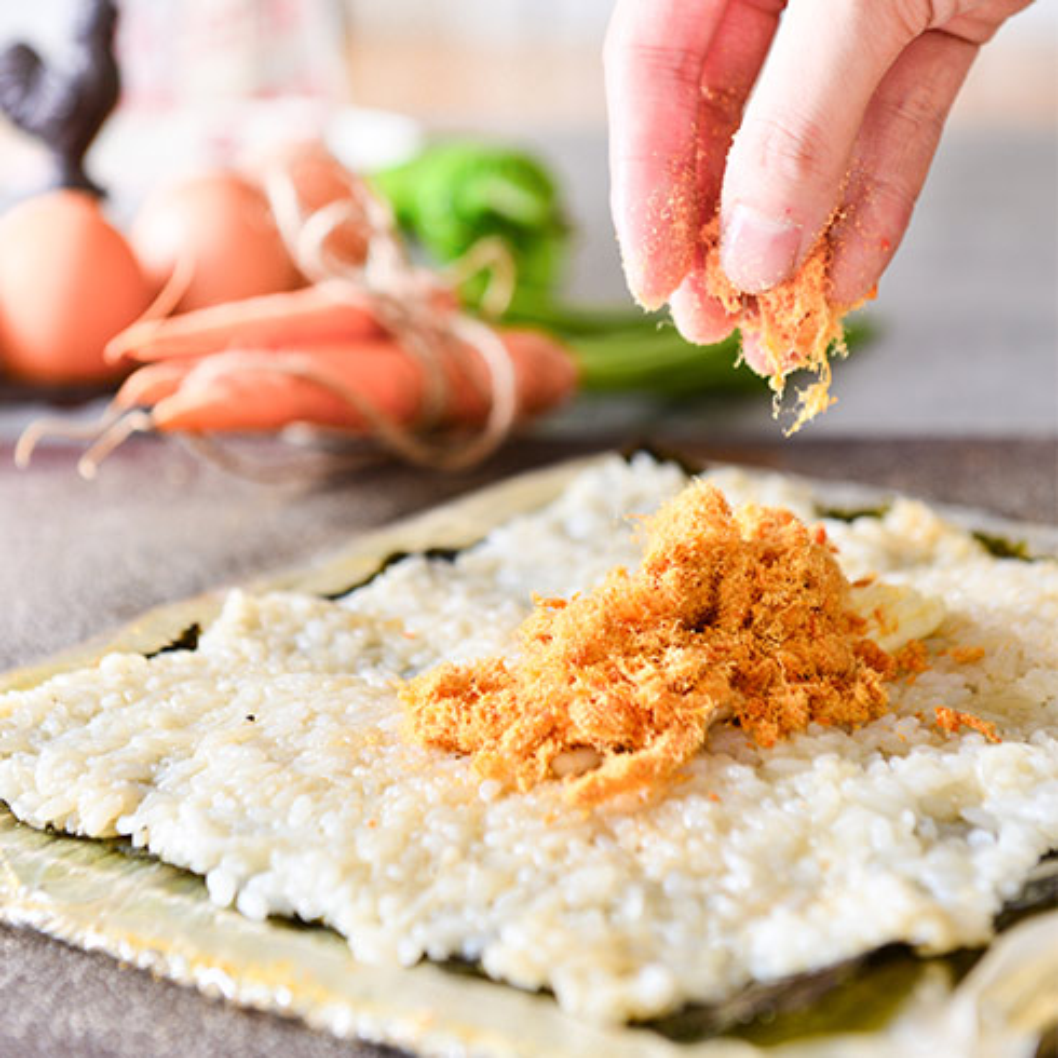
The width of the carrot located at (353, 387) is 2.2cm.
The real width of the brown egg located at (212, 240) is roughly 4.7cm.
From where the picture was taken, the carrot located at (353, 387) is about 58.1cm away.
